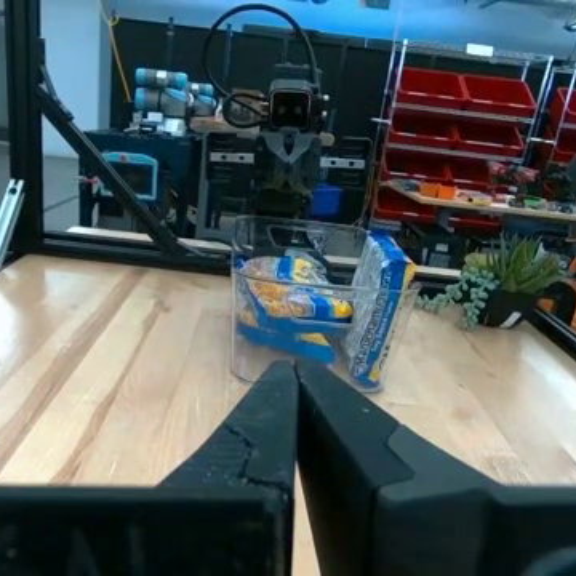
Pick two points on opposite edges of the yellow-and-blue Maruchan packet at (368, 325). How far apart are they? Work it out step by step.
Actual span ~ 13.0 cm
Edge pixels: (353, 377), (394, 242)
Apparent span = sqrt((394 - 353)**2 + (377 - 242)**2) = 141 px
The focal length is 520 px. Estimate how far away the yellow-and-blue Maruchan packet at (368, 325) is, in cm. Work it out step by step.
Distance from the camera = focal length * actual span / apparent span = 520 * 13.0 / 141 = 47.9 cm
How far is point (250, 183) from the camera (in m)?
0.587
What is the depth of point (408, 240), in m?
3.125
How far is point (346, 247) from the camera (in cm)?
54.9
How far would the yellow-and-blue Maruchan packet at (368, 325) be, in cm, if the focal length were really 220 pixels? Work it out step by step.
Distance from the camera = focal length * actual span / apparent span = 220 * 13.0 / 141 = 20.3 cm
